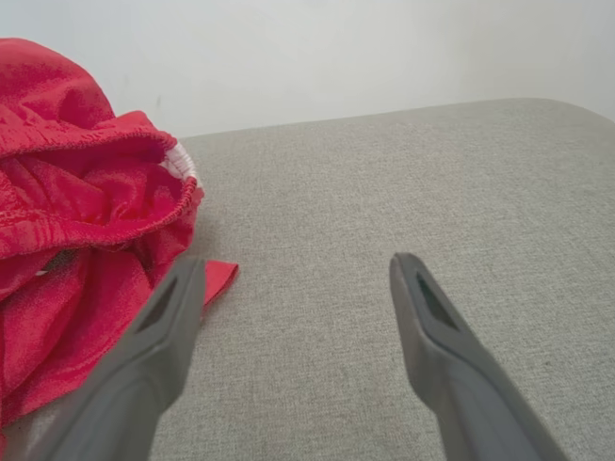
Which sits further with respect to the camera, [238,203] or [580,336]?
[238,203]

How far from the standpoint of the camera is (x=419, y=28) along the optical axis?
0.617 meters

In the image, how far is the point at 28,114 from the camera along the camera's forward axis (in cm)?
21.4

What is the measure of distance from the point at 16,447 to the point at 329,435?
0.137m

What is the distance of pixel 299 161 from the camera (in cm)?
39.4

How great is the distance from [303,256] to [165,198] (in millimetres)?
88

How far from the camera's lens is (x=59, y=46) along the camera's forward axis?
60.2 centimetres

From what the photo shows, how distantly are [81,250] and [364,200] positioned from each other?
0.607 feet

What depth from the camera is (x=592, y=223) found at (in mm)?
289

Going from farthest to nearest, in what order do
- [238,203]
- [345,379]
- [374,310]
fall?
1. [238,203]
2. [374,310]
3. [345,379]

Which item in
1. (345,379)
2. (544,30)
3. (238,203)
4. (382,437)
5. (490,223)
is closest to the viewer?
(382,437)

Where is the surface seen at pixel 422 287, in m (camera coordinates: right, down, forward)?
(0.025, 0.012, 0.098)

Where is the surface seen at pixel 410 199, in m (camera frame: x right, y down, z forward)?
(0.072, -0.021, 0.323)

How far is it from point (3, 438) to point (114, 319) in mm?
69

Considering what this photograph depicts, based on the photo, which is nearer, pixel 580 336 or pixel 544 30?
pixel 580 336

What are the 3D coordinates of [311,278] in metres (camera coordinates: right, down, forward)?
(0.002, 0.028, 0.262)

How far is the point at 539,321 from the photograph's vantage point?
0.744 feet

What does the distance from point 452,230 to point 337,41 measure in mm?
417

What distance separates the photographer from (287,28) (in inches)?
24.01

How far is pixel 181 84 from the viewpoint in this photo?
637 mm

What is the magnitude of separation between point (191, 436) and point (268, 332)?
0.204ft

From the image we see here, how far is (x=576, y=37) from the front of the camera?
2.067 feet

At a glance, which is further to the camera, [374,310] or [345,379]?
[374,310]
